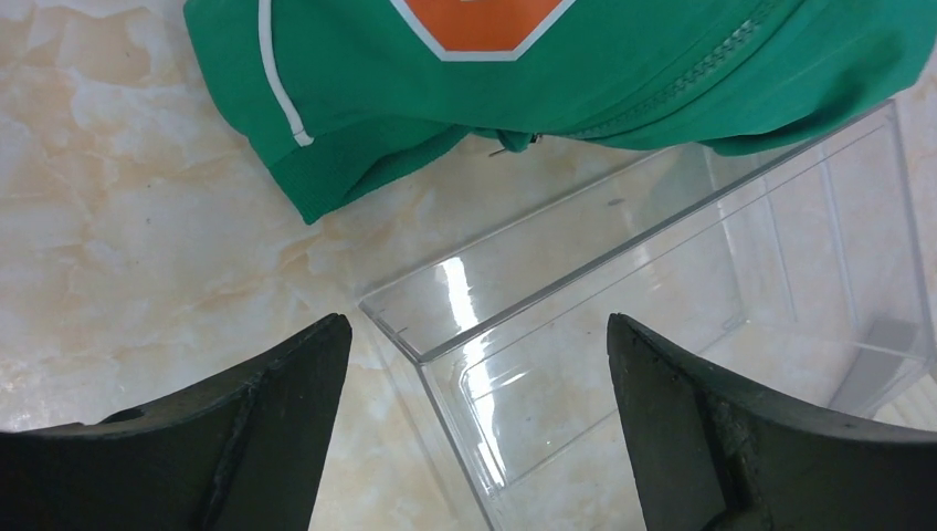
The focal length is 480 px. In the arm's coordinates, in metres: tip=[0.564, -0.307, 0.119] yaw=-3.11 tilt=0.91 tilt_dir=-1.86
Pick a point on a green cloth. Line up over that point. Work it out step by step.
Green cloth: pixel (575, 66)
Where the gripper would land: (407, 300)
Gap right in the picture ≈ 0.032 m
Gap up in the picture ≈ 0.083 m
Picture right, in the arm's axes = (cos(yaw), sin(yaw)) = (cos(-3.11), sin(-3.11)) = (-1.000, -0.032)
Picture up, in the arm's axes = (-sin(yaw), cos(yaw)) = (0.032, -1.000)
Move = gap right × picture right + gap up × picture up = 0.032 × (-1.000, -0.032) + 0.083 × (0.032, -1.000) = (-0.029, -0.084) m
Target = tip + move = (0.564, -0.307) + (-0.029, -0.084) = (0.535, -0.391) m
Length of the move = √((-0.029)² + (-0.084)²) = 0.089 m
Lined up before moving (within 0.02 m)? 0.089 ≥ 0.02, so no
